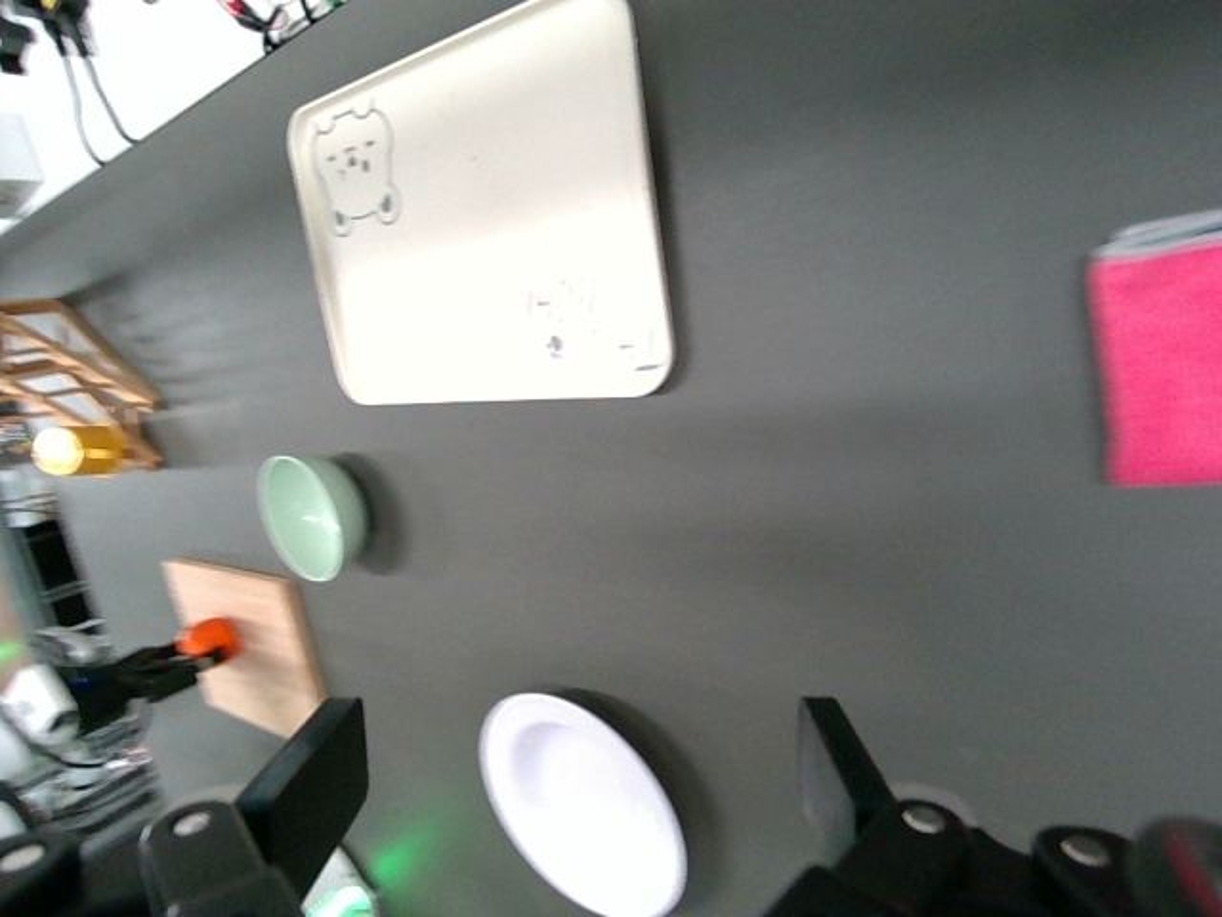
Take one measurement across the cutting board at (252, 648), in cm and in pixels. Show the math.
True size ≈ 25.2 cm
Opposite edges: (227, 568), (279, 734)
Size in pixels = √((279 - 227)² + (734 - 568)²) = 174 px
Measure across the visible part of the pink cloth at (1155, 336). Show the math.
True size ≈ 10.8 cm
Opposite edges: (1155, 253), (1155, 484)
Size in pixels = 484 - 253 = 231 px
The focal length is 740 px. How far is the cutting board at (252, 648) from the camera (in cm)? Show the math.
Depth = focal length · true size / size in pixels = 740 · 25.2 / 174 = 107.2 cm
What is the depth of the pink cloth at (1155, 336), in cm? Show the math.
Depth = focal length · true size / size in pixels = 740 · 10.8 / 231 = 34.6 cm
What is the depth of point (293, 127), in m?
0.66
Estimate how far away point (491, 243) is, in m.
0.57
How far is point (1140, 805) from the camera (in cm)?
40.1
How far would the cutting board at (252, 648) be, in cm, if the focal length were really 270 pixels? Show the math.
Depth = focal length · true size / size in pixels = 270 · 25.2 / 174 = 39.1 cm
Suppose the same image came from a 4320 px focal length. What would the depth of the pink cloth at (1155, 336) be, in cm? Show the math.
Depth = focal length · true size / size in pixels = 4320 · 10.8 / 231 = 202.0 cm
